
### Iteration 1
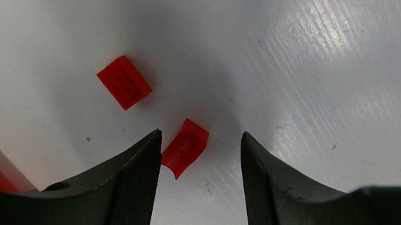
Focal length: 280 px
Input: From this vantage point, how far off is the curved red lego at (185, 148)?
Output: Roughly 14.8 centimeters.
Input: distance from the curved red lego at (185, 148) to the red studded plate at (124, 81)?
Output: Roughly 4.7 centimeters.
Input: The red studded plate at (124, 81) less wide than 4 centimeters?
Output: Yes.

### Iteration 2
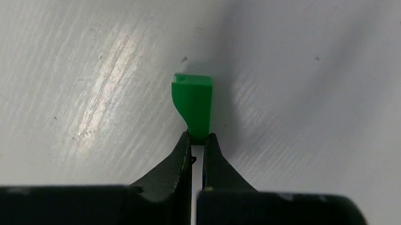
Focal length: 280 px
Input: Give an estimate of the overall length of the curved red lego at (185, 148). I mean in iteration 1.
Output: Roughly 2.9 centimeters.
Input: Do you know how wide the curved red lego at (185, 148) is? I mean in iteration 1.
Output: Roughly 1.7 centimeters.
